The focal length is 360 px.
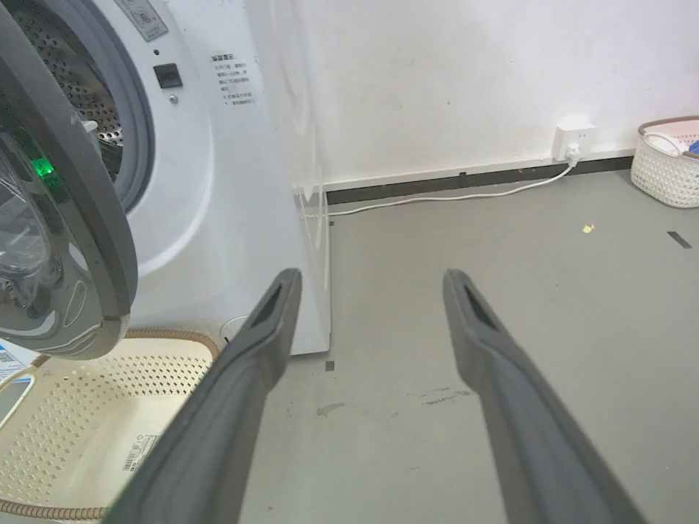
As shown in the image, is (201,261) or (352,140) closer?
(201,261)

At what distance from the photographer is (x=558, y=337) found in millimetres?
639

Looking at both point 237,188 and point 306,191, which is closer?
point 237,188

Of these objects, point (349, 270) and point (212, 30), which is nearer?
point (212, 30)

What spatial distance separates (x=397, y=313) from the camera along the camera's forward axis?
731 millimetres

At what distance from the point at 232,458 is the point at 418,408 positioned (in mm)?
563

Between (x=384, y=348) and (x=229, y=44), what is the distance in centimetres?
52.9

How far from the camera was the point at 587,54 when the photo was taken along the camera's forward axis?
847mm

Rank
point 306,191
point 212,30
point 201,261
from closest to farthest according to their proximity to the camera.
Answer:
point 212,30 < point 201,261 < point 306,191

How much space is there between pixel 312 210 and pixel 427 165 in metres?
0.539

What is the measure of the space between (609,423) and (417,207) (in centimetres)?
67.4

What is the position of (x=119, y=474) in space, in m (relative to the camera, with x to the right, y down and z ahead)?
(-0.348, 0.321, 0.536)

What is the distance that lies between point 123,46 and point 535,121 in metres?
0.962

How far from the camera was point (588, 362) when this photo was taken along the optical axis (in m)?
0.593

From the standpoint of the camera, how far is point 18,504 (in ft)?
1.240

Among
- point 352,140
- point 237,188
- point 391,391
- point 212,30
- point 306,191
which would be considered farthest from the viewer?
point 352,140

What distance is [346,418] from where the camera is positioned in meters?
0.575

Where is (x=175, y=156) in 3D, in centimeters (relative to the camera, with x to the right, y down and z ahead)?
(-20.2, -12.2, 41.6)

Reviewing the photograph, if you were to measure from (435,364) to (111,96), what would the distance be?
1.977ft

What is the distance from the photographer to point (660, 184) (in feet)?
2.912

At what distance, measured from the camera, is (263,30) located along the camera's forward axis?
1.135 feet

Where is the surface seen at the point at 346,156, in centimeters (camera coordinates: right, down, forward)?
(-0.7, -29.2, 98.8)

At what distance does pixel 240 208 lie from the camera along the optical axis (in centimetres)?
44.0
